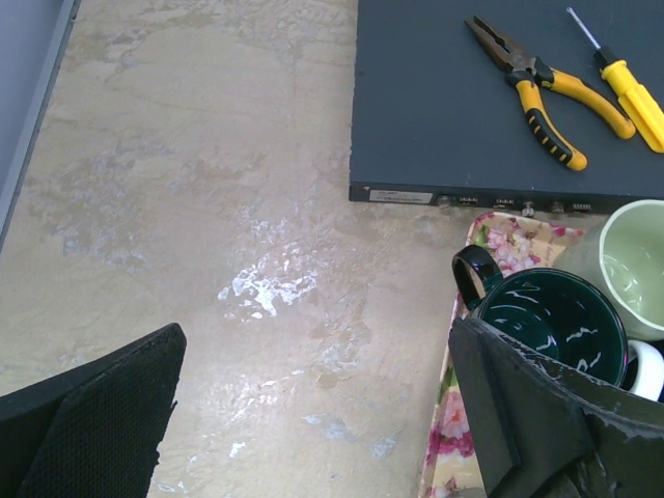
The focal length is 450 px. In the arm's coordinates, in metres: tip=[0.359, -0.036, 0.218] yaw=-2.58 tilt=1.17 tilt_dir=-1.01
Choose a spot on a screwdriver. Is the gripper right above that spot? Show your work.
Screwdriver: pixel (660, 135)
Spot straight below the gripper: (333, 374)
Gap right in the picture ~ 0.247 m
Gap up in the picture ~ 0.172 m
Picture right, in the arm's axes = (cos(yaw), sin(yaw)) = (cos(-2.58), sin(-2.58)) = (-0.846, -0.533)
Picture up, in the arm's axes = (-sin(yaw), cos(yaw)) = (0.533, -0.846)
Move = gap right * picture right + gap up * picture up = 0.247 * (-0.846, -0.533) + 0.172 * (0.533, -0.846) = (-0.117, -0.277) m
Target = tip + move = (0.359, -0.036) + (-0.117, -0.277) = (0.242, -0.313) m
Distance to move = sqrt((-0.117)**2 + (-0.277)**2) = 0.301 m
Lined up (within 0.02 m)? 0.301 >= 0.02, so no
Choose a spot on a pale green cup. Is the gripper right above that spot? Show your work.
Pale green cup: pixel (654, 256)
Spot straight below the gripper: (333, 374)
Gap right in the picture ~ 0.232 m
Gap up in the picture ~ 0.079 m
Picture right, in the arm's axes = (cos(yaw), sin(yaw)) = (cos(-2.58), sin(-2.58)) = (-0.846, -0.533)
Picture up, in the arm's axes = (-sin(yaw), cos(yaw)) = (0.533, -0.846)
Move = gap right * picture right + gap up * picture up = 0.232 * (-0.846, -0.533) + 0.079 * (0.533, -0.846) = (-0.154, -0.190) m
Target = tip + move = (0.359, -0.036) + (-0.154, -0.190) = (0.205, -0.226) m
Distance to move = sqrt((-0.154)**2 + (-0.190)**2) = 0.245 m
Lined up (within 0.02 m)? 0.245 >= 0.02, so no
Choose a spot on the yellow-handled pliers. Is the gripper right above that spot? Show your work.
Yellow-handled pliers: pixel (532, 75)
Spot straight below the gripper: (333, 374)
Gap right in the picture ~ 0.158 m
Gap up in the picture ~ 0.228 m
Picture right, in the arm's axes = (cos(yaw), sin(yaw)) = (cos(-2.58), sin(-2.58)) = (-0.846, -0.533)
Picture up, in the arm's axes = (-sin(yaw), cos(yaw)) = (0.533, -0.846)
Move = gap right * picture right + gap up * picture up = 0.158 * (-0.846, -0.533) + 0.228 * (0.533, -0.846) = (-0.012, -0.277) m
Target = tip + move = (0.359, -0.036) + (-0.012, -0.277) = (0.347, -0.313) m
Distance to move = sqrt((-0.012)**2 + (-0.277)**2) = 0.277 m
Lined up (within 0.02 m)? 0.277 >= 0.02, so no
